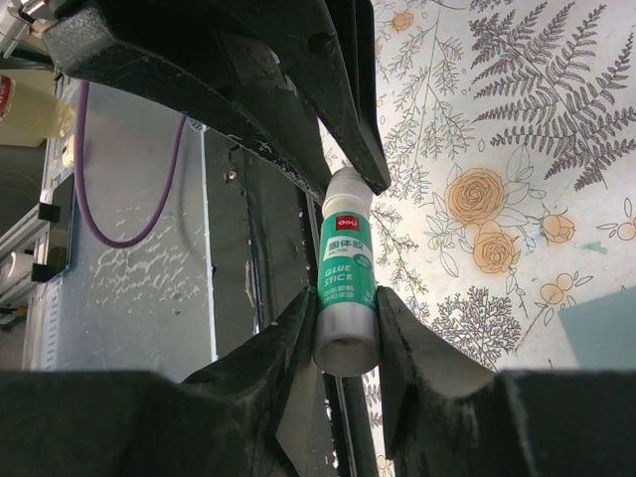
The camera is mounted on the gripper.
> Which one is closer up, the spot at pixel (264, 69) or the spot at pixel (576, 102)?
The spot at pixel (264, 69).
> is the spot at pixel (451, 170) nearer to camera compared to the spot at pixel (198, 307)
Yes.
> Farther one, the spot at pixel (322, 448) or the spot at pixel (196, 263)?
The spot at pixel (196, 263).
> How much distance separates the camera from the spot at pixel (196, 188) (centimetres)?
48.9 cm.
